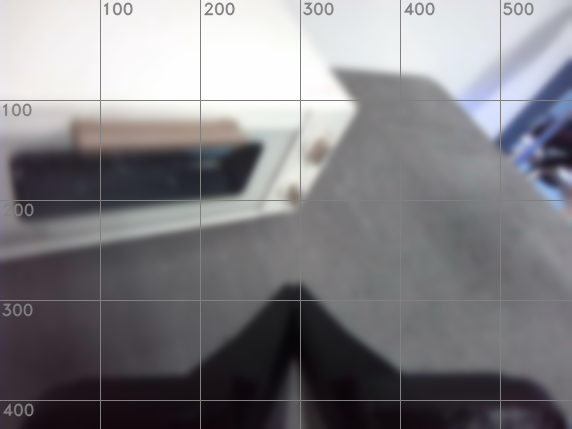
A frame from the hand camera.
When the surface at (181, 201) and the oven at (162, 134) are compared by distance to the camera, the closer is the oven at (162, 134).
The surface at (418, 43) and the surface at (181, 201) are 84.6 cm apart.
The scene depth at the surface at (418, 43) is 103.2 cm.
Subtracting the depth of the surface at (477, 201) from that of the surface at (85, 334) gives -42.0 cm.
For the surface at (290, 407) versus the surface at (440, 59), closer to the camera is the surface at (290, 407).
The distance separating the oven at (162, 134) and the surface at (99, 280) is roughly 19.8 cm.
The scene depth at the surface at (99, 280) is 42.9 cm.
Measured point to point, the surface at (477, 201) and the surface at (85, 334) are 71.9 cm apart.
